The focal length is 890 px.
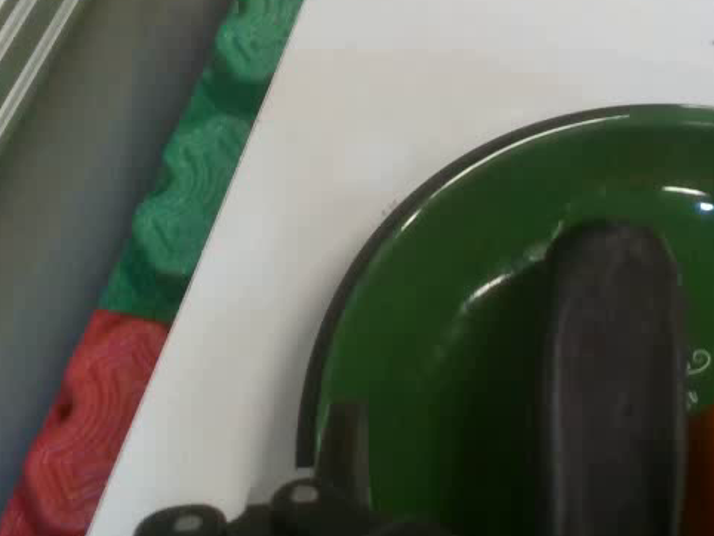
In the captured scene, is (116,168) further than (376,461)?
Yes

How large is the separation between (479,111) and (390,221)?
0.08 m

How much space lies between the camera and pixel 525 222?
289 millimetres

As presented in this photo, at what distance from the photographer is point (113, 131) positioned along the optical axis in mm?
712

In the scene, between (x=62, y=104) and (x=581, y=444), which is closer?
(x=581, y=444)

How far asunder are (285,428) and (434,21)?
171 mm

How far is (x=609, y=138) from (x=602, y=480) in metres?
0.12

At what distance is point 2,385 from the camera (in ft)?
2.06

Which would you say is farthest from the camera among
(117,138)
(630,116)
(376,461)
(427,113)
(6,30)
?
(117,138)

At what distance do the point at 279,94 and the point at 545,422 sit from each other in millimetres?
173

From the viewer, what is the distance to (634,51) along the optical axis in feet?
1.11

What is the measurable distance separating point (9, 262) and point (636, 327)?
1.583 feet

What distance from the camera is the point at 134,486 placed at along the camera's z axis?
265 mm

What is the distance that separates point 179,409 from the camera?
275 mm

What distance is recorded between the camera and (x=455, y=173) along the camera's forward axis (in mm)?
275

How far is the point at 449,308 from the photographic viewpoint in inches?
11.01

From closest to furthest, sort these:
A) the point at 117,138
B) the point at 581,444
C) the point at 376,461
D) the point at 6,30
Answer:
the point at 581,444, the point at 376,461, the point at 6,30, the point at 117,138

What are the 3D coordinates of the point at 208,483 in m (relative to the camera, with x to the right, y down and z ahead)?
(-0.043, 0.063, 0.264)

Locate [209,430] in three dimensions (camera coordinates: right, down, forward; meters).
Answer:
(-0.044, 0.049, 0.272)

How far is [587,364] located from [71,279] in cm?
54.7

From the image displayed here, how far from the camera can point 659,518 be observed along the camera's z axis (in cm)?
19.9

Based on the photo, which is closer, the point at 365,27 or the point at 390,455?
the point at 390,455

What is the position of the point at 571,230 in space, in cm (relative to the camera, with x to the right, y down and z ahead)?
(6.3, -1.1, 26.2)
